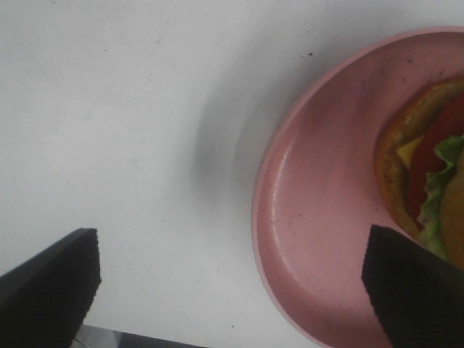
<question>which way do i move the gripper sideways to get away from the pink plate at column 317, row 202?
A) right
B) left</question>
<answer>B</answer>
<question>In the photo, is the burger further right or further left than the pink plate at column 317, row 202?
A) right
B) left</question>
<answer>A</answer>
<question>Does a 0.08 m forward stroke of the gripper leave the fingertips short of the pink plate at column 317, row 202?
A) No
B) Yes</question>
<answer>B</answer>
